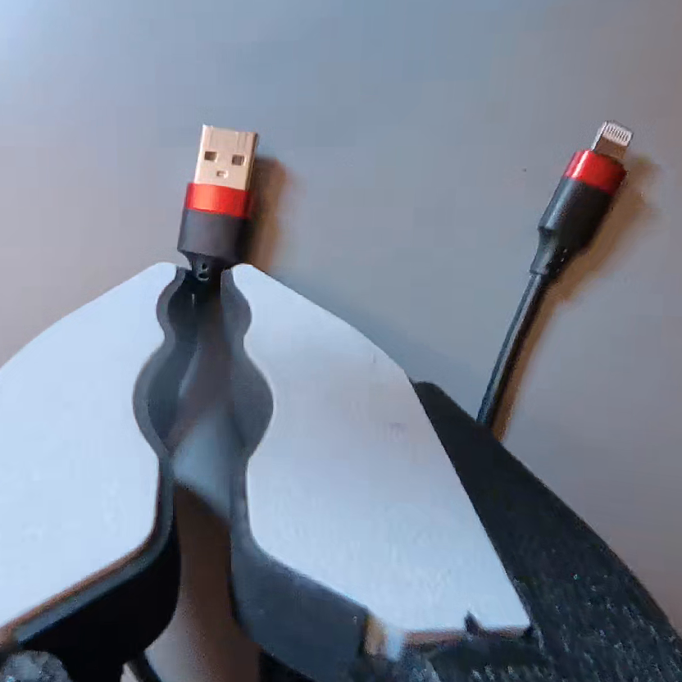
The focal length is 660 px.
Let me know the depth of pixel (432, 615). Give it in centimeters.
6.9
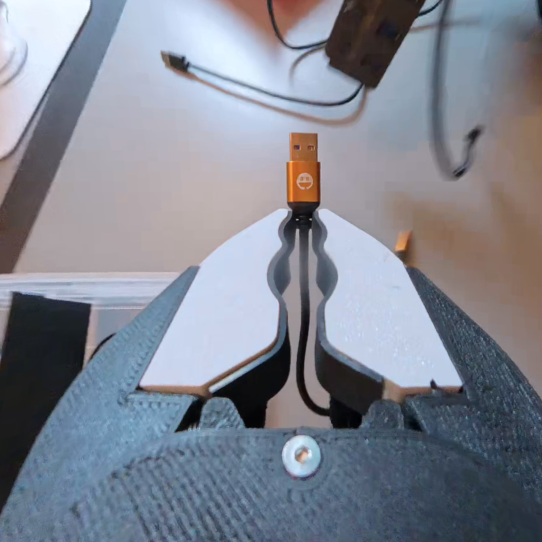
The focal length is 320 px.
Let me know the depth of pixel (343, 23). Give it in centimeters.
18.5
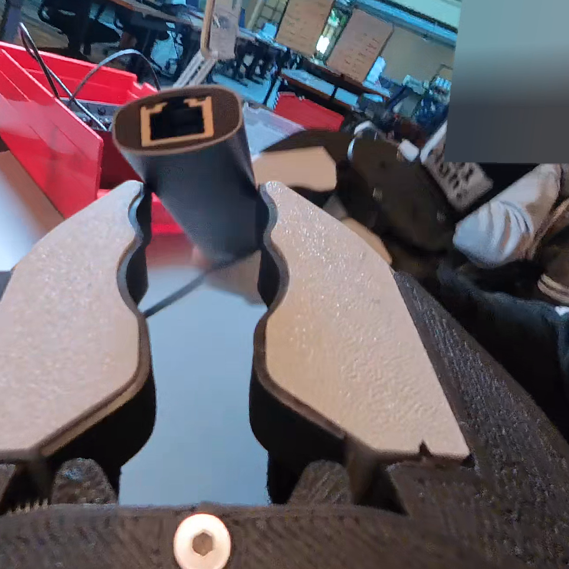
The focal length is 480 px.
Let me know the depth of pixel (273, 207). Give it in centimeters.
11.3
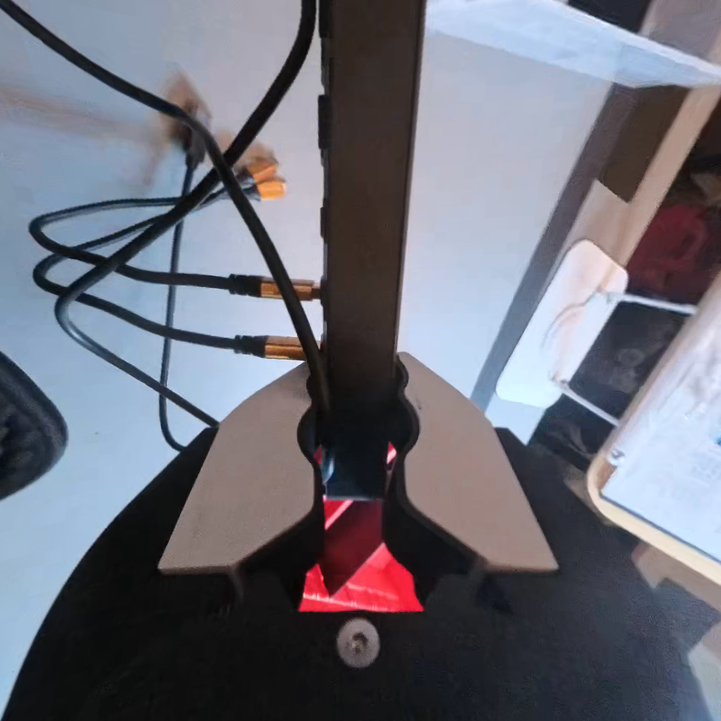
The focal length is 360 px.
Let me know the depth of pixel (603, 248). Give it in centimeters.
49.2
